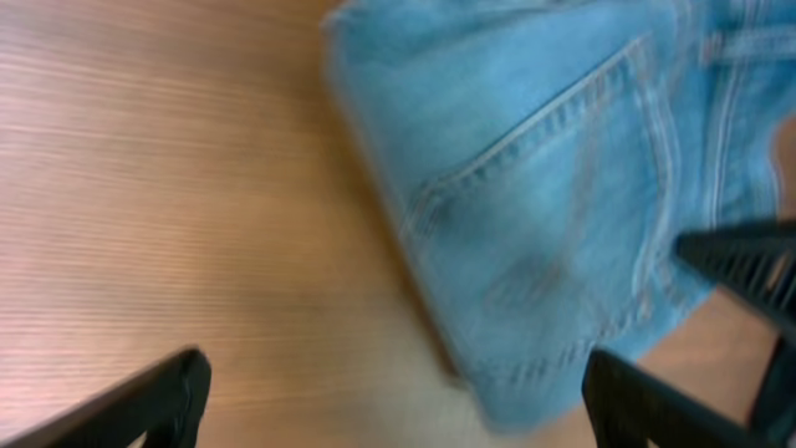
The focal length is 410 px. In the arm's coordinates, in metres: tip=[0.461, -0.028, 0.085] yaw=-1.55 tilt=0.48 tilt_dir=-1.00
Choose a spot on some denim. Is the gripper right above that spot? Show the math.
Denim: at (565, 120)
Where the gripper would land: (307, 256)
Gap right in the picture ≈ 0.138 m
Gap up in the picture ≈ 0.064 m
Picture right, in the arm's axes = (cos(yaw), sin(yaw)) = (cos(-1.55), sin(-1.55)) = (0.021, -1.000)
Picture up, in the arm's axes = (-sin(yaw), cos(yaw)) = (1.000, 0.021)
Move = gap right × picture right + gap up × picture up = 0.138 × (0.021, -1.000) + 0.064 × (1.000, 0.021) = (0.067, -0.137) m
Goal = tip + move = (0.461, -0.028) + (0.067, -0.137) = (0.528, -0.165) m
Length of the move = √(0.067² + (-0.137)²) = 0.153 m
Lined up (within 0.02 m)? 0.153 ≥ 0.02, so no
